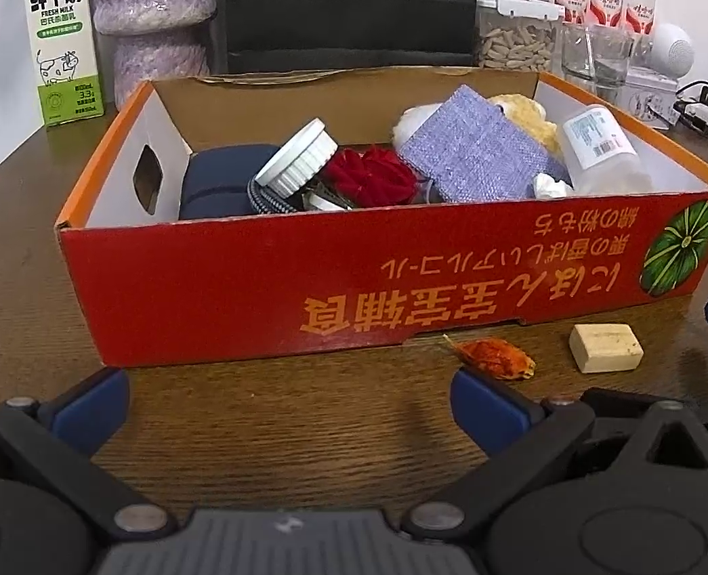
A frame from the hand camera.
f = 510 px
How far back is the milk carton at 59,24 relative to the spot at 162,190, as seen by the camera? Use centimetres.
Approx. 13.4 cm.

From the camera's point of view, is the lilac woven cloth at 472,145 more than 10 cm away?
Yes.

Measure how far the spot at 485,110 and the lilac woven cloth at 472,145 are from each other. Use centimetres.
Approx. 3.3 cm.

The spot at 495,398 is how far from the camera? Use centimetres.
Approx. 12.0 cm.

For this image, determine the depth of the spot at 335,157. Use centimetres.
Approx. 23.6 cm.

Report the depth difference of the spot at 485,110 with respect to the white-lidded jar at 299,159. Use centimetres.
Approx. 7.3 cm.

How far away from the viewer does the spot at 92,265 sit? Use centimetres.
Approx. 16.3 cm.

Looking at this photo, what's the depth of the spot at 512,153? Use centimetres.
Approx. 28.3 cm.

